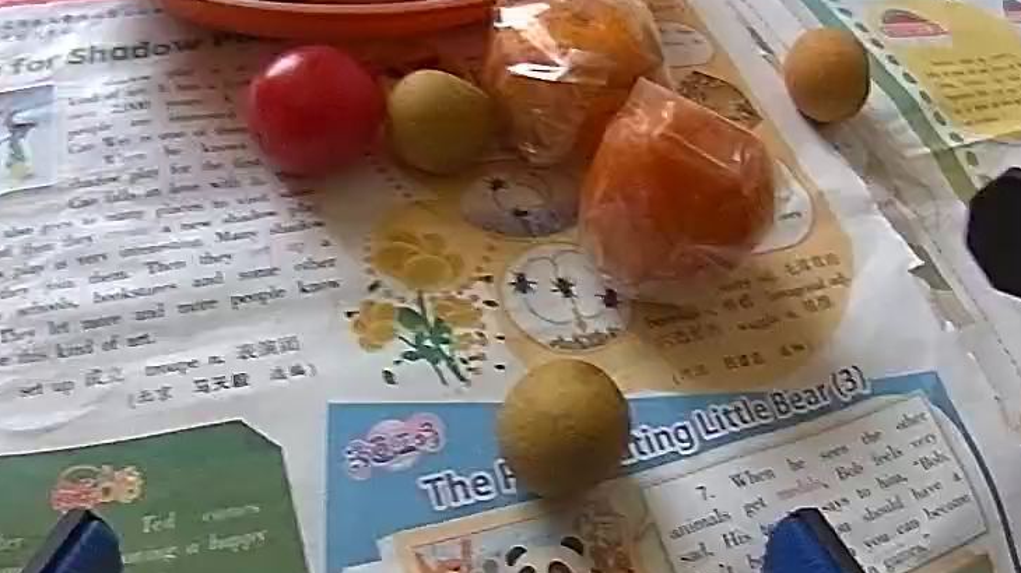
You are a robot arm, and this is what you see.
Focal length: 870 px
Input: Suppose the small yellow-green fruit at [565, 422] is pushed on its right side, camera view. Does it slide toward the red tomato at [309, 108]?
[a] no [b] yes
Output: b
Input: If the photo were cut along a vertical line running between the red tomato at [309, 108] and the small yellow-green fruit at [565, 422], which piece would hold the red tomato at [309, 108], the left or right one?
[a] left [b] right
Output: a
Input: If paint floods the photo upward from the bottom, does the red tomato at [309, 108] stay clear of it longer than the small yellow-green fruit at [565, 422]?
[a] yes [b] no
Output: a
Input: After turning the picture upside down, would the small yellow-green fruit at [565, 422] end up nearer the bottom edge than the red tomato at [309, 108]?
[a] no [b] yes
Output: a
